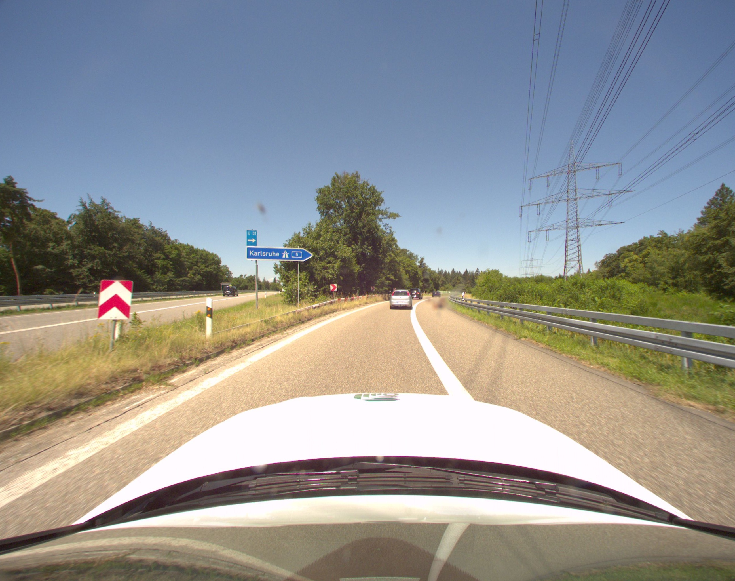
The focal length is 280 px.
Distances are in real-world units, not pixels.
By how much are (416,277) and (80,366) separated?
77.8m

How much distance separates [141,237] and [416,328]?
9423cm

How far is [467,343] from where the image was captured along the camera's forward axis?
7522 mm

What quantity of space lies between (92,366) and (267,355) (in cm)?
275

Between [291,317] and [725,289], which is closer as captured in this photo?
[291,317]

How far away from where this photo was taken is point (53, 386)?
3.29 metres

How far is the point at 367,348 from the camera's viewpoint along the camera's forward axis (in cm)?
671

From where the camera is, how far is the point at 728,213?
37330mm

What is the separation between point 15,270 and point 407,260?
269 feet

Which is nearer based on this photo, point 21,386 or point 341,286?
point 21,386

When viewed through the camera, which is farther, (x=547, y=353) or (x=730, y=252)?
(x=730, y=252)

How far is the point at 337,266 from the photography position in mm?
25385

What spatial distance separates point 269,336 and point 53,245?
7250 cm

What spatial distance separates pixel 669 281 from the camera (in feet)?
176

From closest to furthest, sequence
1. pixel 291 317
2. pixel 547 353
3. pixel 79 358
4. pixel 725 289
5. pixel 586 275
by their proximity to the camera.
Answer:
pixel 79 358, pixel 547 353, pixel 291 317, pixel 586 275, pixel 725 289

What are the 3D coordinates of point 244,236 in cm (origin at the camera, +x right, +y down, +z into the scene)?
(-784, -315, 1678)

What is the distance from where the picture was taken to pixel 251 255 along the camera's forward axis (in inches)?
664

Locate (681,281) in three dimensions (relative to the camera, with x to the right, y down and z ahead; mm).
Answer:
(55979, -1364, 49896)

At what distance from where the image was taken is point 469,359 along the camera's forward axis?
229 inches

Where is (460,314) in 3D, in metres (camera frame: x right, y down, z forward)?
(5.20, 1.49, 16.33)

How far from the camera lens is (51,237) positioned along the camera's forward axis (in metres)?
55.5

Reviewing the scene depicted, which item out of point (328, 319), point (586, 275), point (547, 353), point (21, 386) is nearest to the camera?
point (21, 386)

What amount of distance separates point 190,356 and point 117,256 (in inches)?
2828
